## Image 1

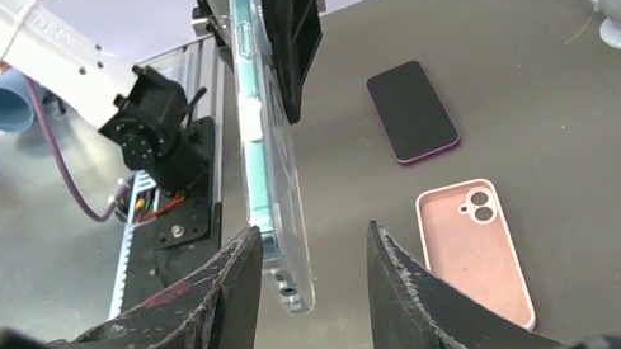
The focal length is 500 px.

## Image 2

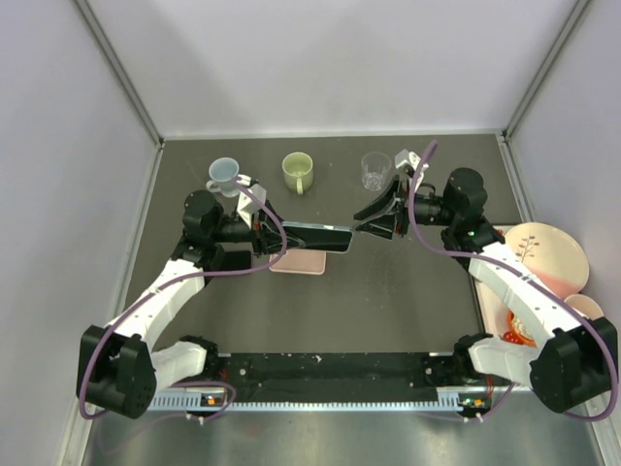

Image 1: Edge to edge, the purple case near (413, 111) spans 68 millimetres.
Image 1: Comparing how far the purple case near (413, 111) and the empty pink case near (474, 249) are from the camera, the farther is the purple case.
